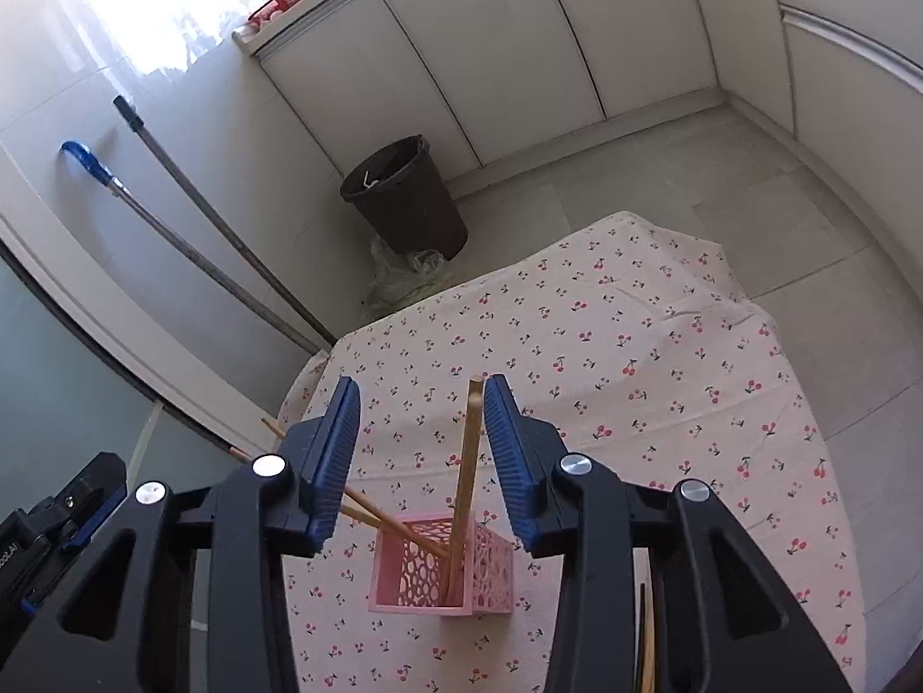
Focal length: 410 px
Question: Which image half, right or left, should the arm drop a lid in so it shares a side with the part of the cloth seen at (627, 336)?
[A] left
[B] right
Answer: B

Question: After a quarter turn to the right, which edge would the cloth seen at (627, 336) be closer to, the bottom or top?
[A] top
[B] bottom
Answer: B

